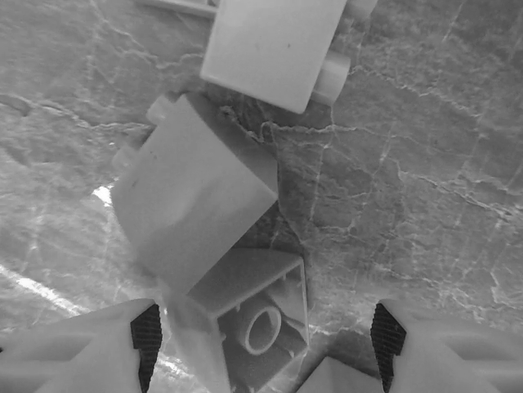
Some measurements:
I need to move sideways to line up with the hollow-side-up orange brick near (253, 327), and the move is 3 millimetres left.
